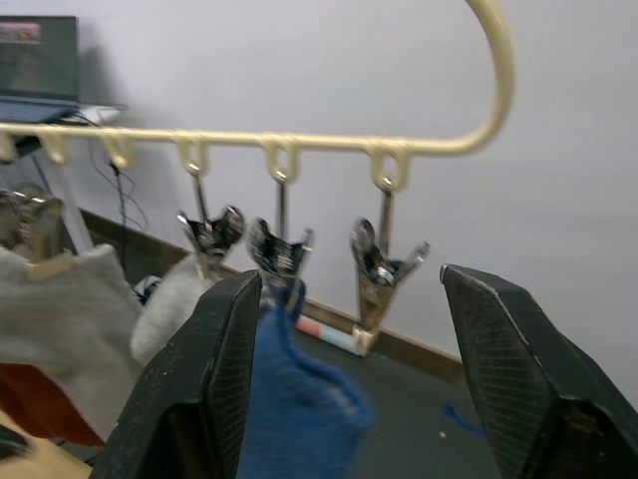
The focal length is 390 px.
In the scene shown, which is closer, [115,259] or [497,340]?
[497,340]

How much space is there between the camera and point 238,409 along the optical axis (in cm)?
7.8

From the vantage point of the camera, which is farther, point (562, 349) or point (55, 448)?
point (55, 448)

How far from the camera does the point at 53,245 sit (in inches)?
7.76

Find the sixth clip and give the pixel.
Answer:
(381, 260)

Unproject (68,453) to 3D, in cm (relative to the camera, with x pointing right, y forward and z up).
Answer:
(-20.4, 31.2, -17.6)

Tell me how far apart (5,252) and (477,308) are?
21.1 centimetres

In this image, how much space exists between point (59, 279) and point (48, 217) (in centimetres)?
3.6

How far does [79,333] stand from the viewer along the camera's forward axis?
222 millimetres

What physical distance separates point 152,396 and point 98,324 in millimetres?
200

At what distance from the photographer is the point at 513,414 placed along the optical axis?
6.9 cm

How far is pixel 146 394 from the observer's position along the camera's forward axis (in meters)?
0.06

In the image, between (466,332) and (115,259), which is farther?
(115,259)

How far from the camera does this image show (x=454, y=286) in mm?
100

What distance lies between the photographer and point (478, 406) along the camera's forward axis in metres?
0.09

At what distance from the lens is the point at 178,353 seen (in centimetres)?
6.8

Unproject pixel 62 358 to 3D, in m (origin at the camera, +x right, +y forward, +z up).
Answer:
(-0.148, 0.221, -0.070)
